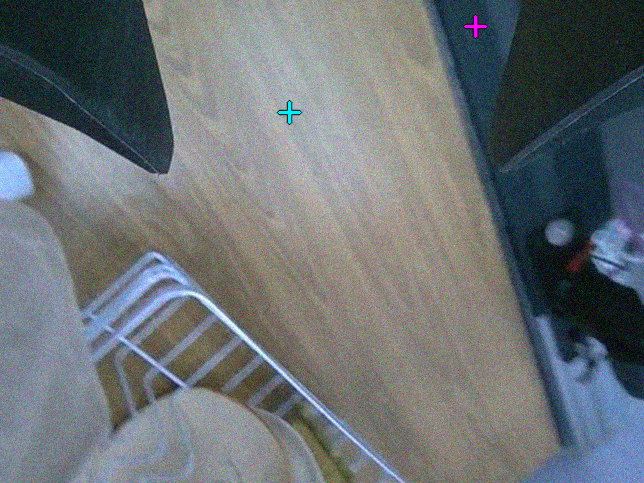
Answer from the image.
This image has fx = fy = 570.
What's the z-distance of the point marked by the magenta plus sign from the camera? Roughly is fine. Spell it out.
Forty-six centimetres
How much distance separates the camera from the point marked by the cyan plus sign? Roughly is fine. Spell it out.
Forty-two centimetres
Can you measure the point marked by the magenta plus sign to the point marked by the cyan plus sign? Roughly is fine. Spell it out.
Seventeen centimetres
